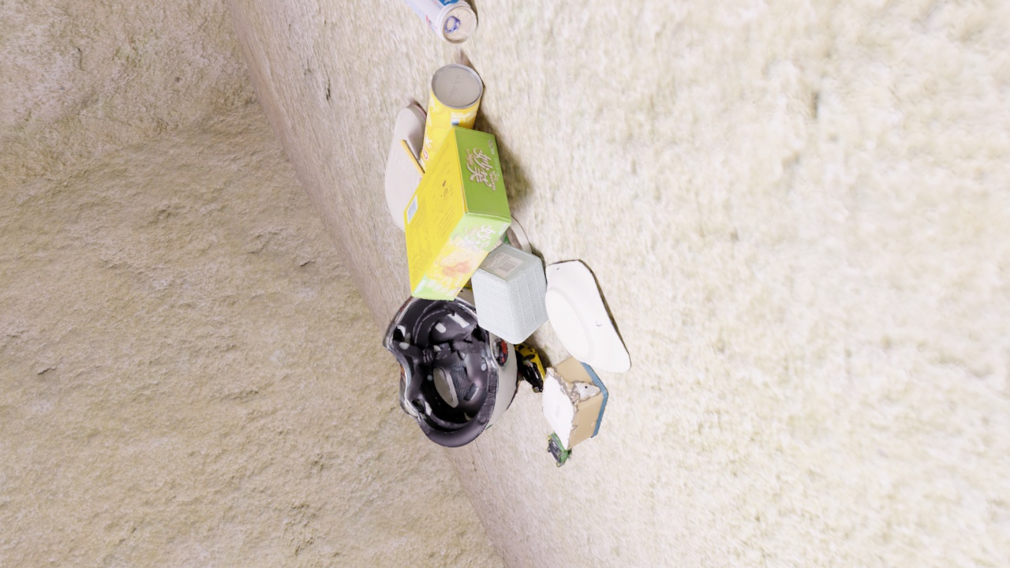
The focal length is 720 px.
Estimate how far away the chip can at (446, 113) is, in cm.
104.9
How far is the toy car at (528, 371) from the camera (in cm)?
126.2
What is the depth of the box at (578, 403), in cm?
112.0
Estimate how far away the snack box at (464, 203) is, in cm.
102.4
